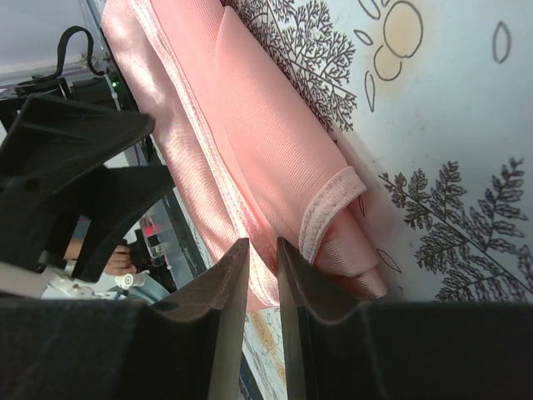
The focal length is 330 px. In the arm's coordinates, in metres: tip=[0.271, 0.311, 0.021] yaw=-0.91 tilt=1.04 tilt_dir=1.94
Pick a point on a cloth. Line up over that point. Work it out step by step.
Cloth: pixel (260, 172)
Going straight down, the gripper lands at: (285, 236)
Gap right in the picture ≈ -0.002 m
Gap up in the picture ≈ 0.037 m
Picture right, in the arm's axes = (cos(yaw), sin(yaw)) = (cos(-0.91), sin(-0.91)) = (0.614, -0.790)
Picture up, in the arm's axes = (-sin(yaw), cos(yaw)) = (0.790, 0.614)
Move = gap right · picture right + gap up · picture up = -0.002 · (0.614, -0.790) + 0.037 · (0.790, 0.614) = (0.028, 0.024) m
Target = tip + move = (0.271, 0.311) + (0.028, 0.024) = (0.299, 0.335) m
Length of the move = √(0.028² + 0.024²) = 0.037 m
Lined up before moving (within 0.02 m)? 0.037 ≥ 0.02, so no
